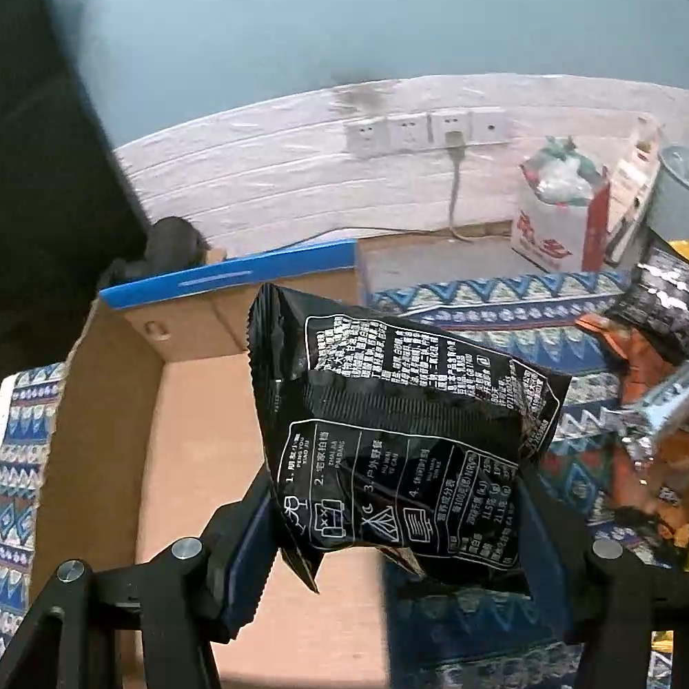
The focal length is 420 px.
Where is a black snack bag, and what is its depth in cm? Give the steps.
Location: (398, 430)
Edge pixels: (260, 427), (515, 483)
Size in the image = √((515 - 260)² + (483 - 427)²) = 261 px
True size ≈ 6.5 cm
Distance from the camera = focal length · true size / size in the image = 420 · 6.5 / 261 = 10.5 cm
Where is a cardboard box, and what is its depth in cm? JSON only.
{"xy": [157, 443], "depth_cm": 33.4}
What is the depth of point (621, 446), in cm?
25.0
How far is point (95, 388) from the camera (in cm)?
27.5
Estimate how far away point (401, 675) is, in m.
0.216
